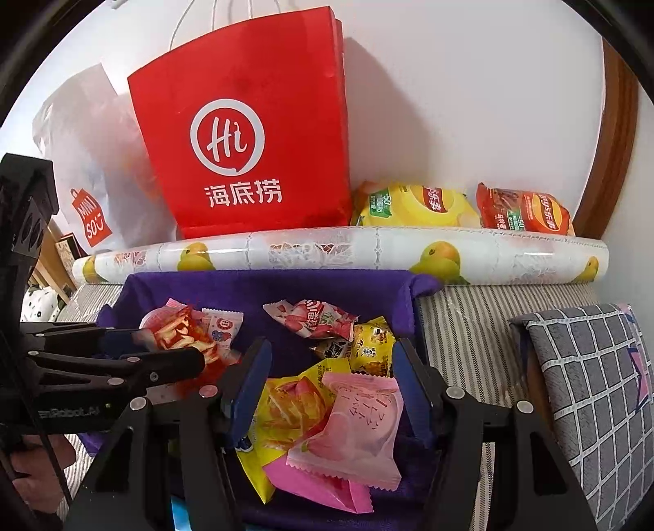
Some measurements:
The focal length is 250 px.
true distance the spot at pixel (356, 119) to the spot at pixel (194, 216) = 0.238 meters
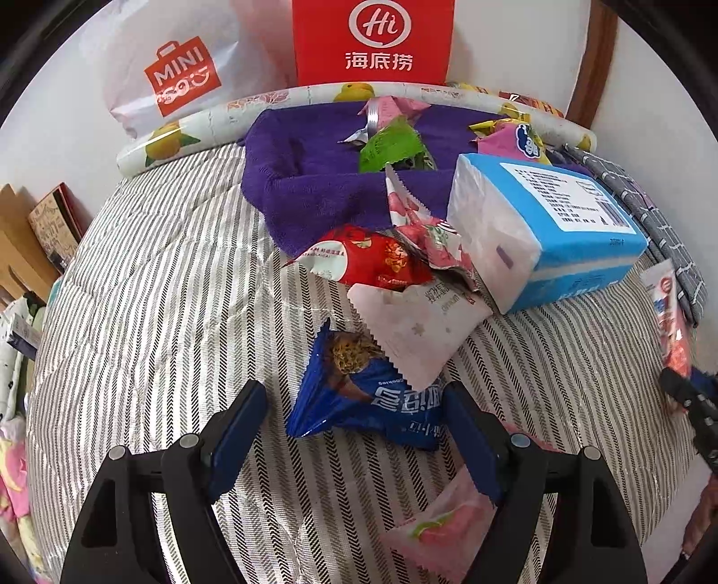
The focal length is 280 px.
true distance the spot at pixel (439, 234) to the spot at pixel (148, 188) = 0.324 meters
